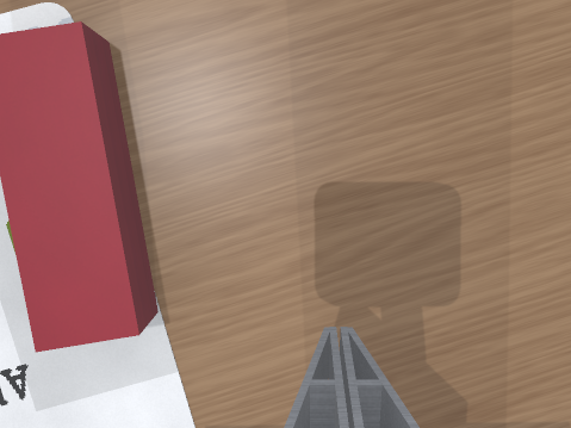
- How far is the block near (x=67, y=184) from where the picture was taken, in centimeters? Roughly is fine.
- Around 20 centimeters
- I'd like the distance from the camera to the spot at pixel (x=323, y=111). (Unit: centimeters) Roughly is fine.
- Around 23 centimeters
- Give me the range from the camera to the spot at pixel (x=215, y=378). (Unit: centimeters) Roughly is fine.
- Around 24 centimeters
- what is distance of the spot at pixel (x=422, y=50) to the camera
(Unit: centimeters) Roughly is fine.
- Around 23 centimeters
- I need to know if the spot at pixel (x=272, y=99) is closer than 10 centimeters to the camera. (yes/no)
- No
